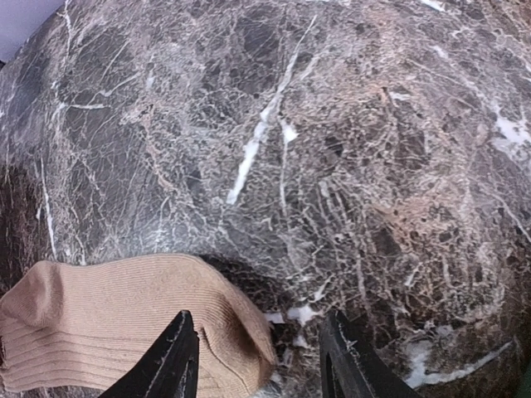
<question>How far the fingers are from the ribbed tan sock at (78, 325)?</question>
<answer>about 11.9 cm</answer>
